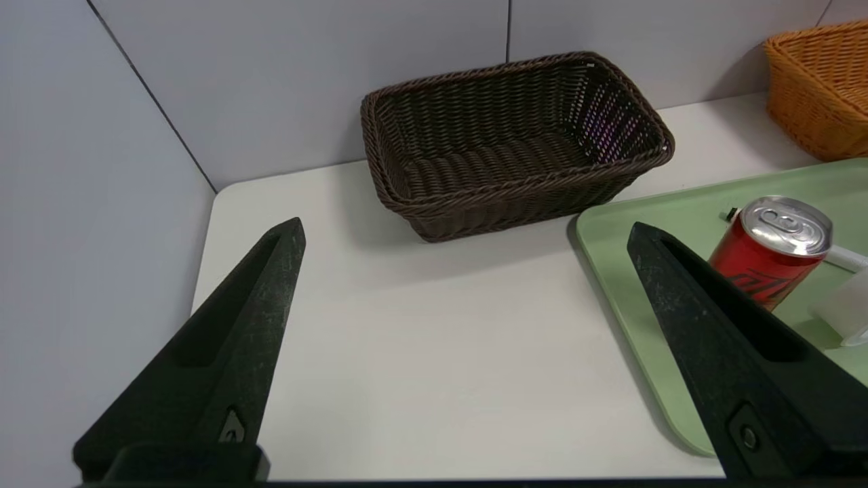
Q: Let me know the length of the dark brown basket. Give it in cm.
A: 29.8 cm.
Q: Of the dark brown basket and the can, which has the smaller depth?
A: The can.
Q: In the real world, how wide is the dark brown basket, in cm?
A: 19.2 cm.
